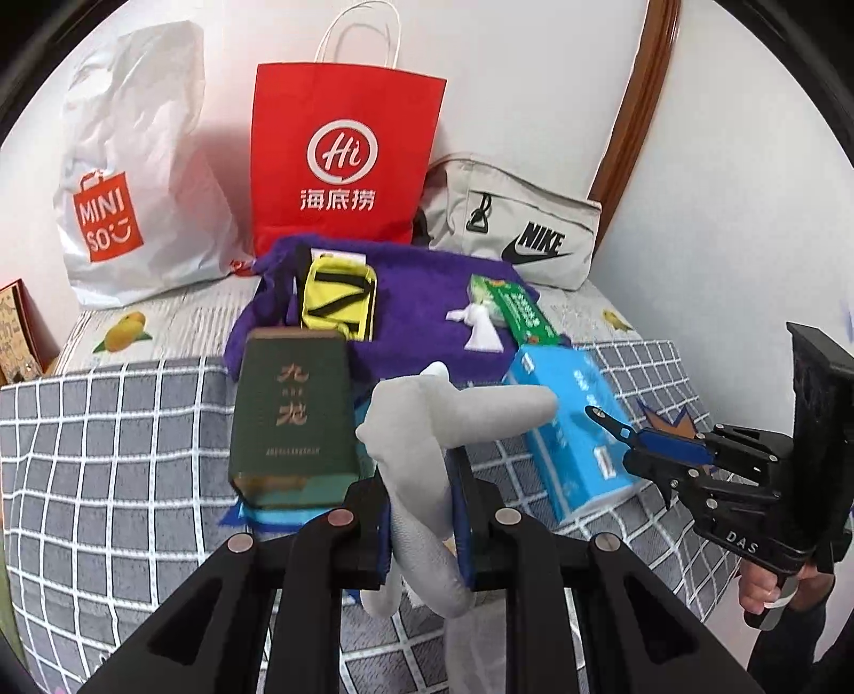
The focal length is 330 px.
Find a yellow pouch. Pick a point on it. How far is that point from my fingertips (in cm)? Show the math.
Where the fingertips would meet: pixel (421, 456), depth: about 13.1 cm
Yellow pouch: pixel (338, 301), depth: about 29.9 cm
Ahead = object depth - fingertip depth = 29.9 - 13.1 = 16.8 cm
Right of the fingertips: about -7.8 cm
Down from the fingertips: about -10.0 cm
Distance = sqrt(ahead^2 + right^2 + down^2) = sqrt(16.8^2 + (-7.8)^2 + (-10.0)^2) = 21.0 cm
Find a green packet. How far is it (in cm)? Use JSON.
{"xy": [515, 306], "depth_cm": 37.6}
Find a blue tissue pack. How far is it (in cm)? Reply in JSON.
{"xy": [574, 427], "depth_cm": 23.6}
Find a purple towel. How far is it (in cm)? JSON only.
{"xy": [421, 310], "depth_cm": 37.8}
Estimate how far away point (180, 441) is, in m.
0.198
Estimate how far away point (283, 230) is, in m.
0.373
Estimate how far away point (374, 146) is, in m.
0.323
